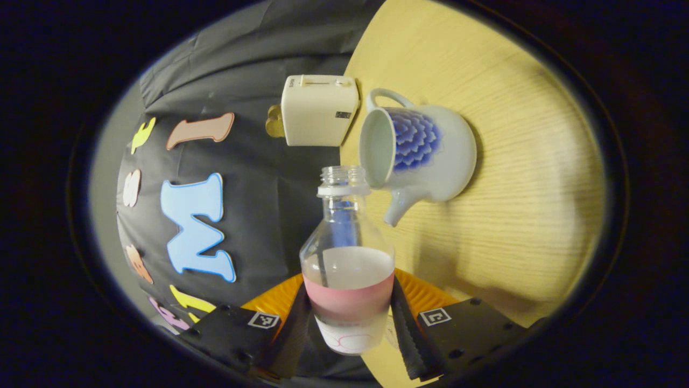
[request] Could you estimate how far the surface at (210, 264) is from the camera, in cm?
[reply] Approx. 39.6 centimetres.
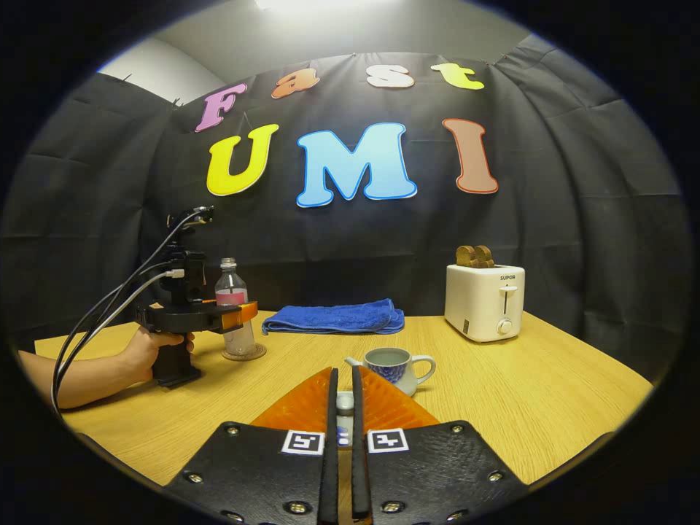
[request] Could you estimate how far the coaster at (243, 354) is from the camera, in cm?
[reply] Approx. 37.6 centimetres.
